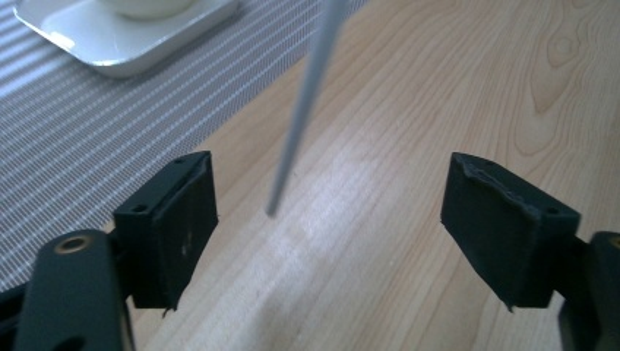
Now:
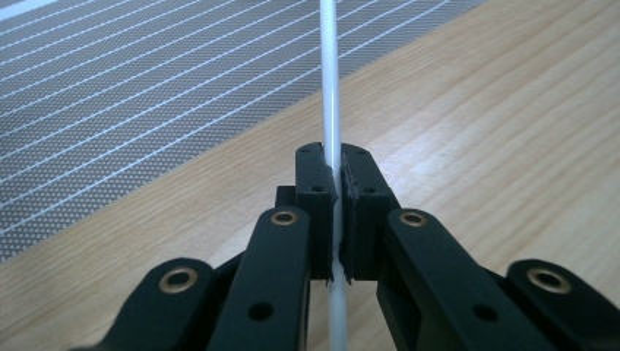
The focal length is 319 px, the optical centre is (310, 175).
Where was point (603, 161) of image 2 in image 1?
[406, 146]
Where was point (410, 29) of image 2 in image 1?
[254, 87]
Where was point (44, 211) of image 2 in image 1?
out of view
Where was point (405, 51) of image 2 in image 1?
[253, 104]
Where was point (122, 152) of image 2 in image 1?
[18, 254]
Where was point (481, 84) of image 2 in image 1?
[314, 114]
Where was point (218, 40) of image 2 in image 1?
[95, 134]
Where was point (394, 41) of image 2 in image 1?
[243, 99]
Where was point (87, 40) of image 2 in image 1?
out of view
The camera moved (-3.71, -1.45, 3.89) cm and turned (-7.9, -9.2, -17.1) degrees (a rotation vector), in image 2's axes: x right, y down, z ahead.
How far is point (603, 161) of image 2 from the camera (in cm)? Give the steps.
Same point in image 1: (406, 146)
Lens distortion: small
With the camera's turn undone = (406, 146) rotated by (7.9, 9.2, 17.1) degrees = (478, 138)
Shift in x = 478 - 603 = -125 px
Pixels from centre = 478 - 310 = 168 px
Depth = (focal length · move right - pixels from centre · move ahead) / shift = (319 · (-3.71) - 168 · 3.89) / (-125) = (-1183.49 - 653.52) / (-125) = -1837.01 / (-125) = 14.7 cm
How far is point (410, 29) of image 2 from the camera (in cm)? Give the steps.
Same point in image 1: (254, 87)
Lens distortion: small
With the camera's turn undone = (254, 87) rotated by (7.9, 9.2, 17.1) degrees = (340, 33)
Shift in x = 340 - 410 = -70 px
Pixels from centre = 340 - 310 = 30 px
Depth = (focal length · move right - pixels from centre · move ahead) / shift = (319 · (-3.71) - 30 · 3.89) / (-70) = (-1183.49 - 116.7) / (-70) = -1300.19 / (-70) = 18.6 cm
